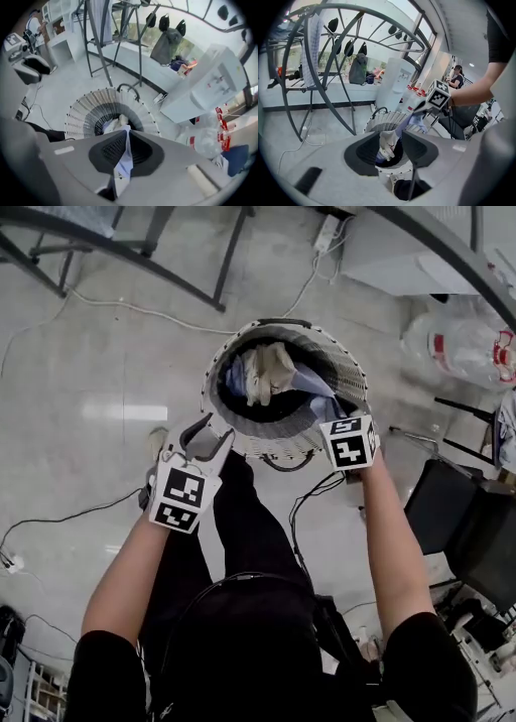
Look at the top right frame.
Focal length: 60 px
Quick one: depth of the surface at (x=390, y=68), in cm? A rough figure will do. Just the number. 76
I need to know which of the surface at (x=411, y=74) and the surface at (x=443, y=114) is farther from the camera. surface at (x=411, y=74)
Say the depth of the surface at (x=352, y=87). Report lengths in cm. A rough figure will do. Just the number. 74
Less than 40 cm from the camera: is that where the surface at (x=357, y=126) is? No
